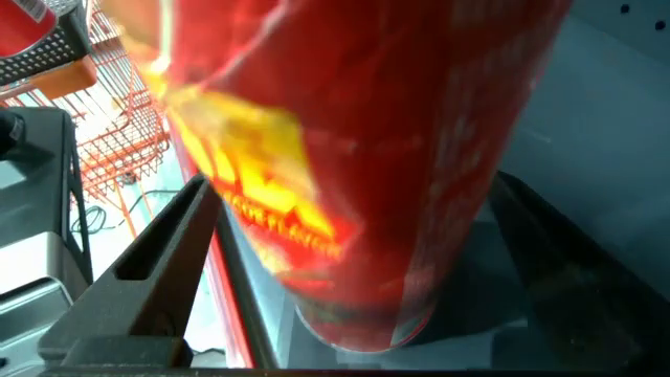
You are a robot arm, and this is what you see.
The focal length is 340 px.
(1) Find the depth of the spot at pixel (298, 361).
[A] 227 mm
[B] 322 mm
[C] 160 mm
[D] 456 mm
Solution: C
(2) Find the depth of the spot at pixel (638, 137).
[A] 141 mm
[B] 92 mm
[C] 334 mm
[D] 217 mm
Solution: D
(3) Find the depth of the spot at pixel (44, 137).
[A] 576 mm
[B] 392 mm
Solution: B
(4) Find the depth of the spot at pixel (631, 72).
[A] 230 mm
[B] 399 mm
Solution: A
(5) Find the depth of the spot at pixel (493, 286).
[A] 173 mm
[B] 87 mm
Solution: A
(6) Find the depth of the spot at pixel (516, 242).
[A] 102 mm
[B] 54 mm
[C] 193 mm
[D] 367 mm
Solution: A
